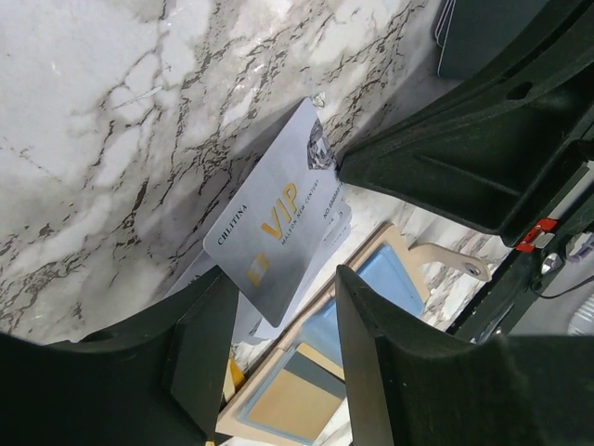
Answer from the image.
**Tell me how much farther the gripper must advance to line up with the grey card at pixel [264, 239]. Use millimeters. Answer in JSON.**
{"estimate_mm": 7}

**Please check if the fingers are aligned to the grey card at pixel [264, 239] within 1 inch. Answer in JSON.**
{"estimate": true}

